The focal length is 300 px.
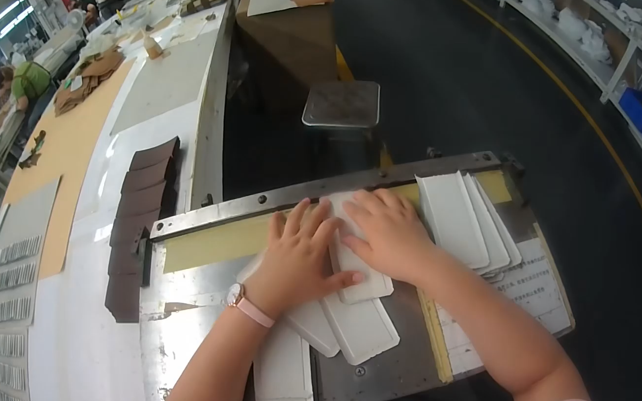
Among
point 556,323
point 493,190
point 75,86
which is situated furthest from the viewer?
point 75,86

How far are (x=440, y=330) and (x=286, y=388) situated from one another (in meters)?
0.199

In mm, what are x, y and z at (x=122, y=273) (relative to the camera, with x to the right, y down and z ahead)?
(-424, 138, 527)

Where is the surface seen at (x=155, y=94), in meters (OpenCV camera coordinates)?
(-0.574, -0.389, 0.903)

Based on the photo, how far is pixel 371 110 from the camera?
1.133m

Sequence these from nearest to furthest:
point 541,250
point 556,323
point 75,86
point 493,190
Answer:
point 556,323, point 541,250, point 493,190, point 75,86

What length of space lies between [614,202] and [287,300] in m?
2.152

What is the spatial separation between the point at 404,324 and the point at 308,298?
12.2 cm

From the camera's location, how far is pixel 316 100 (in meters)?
1.167

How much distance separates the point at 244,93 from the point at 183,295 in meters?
1.628

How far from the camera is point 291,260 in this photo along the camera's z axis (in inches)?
13.49

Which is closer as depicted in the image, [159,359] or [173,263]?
[159,359]

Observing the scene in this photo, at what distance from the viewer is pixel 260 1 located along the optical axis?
4.201ft

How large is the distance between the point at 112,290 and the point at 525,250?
77.4 centimetres

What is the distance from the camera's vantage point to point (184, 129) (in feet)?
2.484

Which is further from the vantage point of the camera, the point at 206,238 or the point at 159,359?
the point at 206,238

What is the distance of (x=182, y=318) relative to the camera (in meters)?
0.370

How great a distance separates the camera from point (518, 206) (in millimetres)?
404

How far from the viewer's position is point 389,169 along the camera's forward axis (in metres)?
0.455

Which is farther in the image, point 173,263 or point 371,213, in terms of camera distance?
point 173,263

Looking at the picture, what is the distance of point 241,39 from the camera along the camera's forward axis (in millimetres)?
1444

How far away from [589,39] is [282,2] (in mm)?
3064

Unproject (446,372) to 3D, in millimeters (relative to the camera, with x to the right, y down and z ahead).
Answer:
(150, 201, 295)
